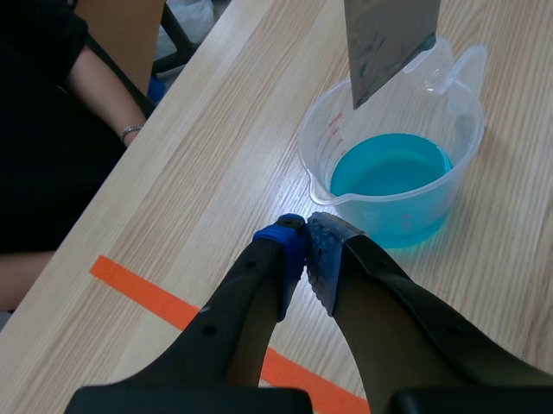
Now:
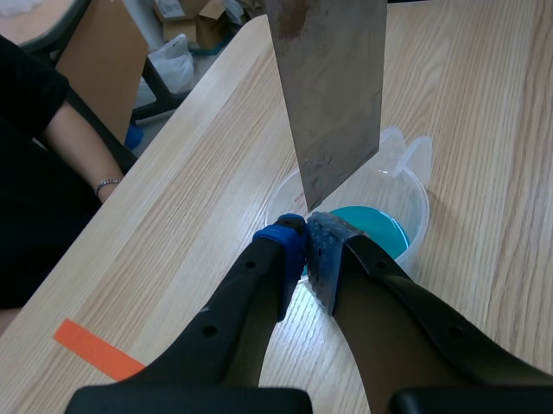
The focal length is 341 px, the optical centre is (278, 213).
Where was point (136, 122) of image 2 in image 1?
[158, 75]
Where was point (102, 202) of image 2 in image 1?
[126, 146]
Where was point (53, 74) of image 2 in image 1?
[72, 17]
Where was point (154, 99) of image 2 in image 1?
[174, 50]
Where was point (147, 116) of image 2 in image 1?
[168, 69]
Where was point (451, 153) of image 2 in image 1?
[503, 77]
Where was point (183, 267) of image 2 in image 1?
[212, 204]
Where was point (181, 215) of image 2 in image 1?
[207, 153]
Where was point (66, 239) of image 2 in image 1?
[96, 184]
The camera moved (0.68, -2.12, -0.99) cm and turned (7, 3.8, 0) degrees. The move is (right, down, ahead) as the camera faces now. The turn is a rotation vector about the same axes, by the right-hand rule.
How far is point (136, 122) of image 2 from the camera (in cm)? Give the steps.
Match in image 1: (158, 75)
Lens distortion: small
With the camera's turn undone = (158, 75) rotated by (-7, -3.8, 0) degrees = (137, 119)
Shift in y = 119 − 122 = -3 px, too small to triangulate
Depth ≈ 198.2 cm
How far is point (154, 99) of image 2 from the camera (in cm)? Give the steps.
Match in image 1: (174, 50)
Lens distortion: small
With the camera's turn undone = (174, 50) rotated by (-7, -3.8, 0) degrees = (155, 96)
Shift in y = 96 − 99 = -3 px, too small to triangulate
Depth ≈ 196.9 cm
